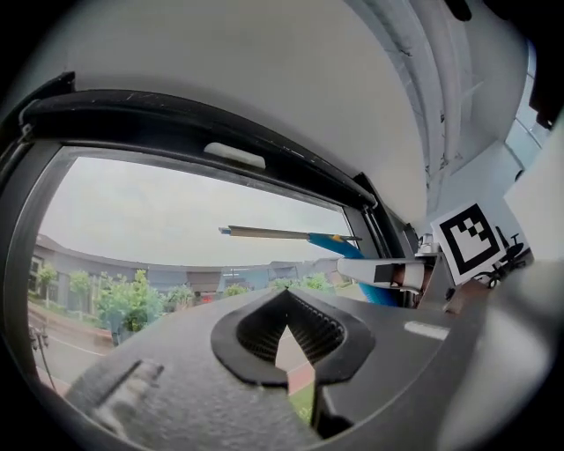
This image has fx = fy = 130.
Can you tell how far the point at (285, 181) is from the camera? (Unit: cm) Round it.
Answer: Its depth is about 19 cm.
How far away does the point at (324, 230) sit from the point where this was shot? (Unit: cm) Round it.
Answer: 34 cm from the camera.
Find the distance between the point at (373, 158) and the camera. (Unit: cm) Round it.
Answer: Roughly 38 cm from the viewpoint.
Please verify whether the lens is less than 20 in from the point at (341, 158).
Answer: Yes.
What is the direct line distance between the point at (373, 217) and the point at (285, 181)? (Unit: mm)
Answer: It's about 330 mm.
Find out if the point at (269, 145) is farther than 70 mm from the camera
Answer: Yes.
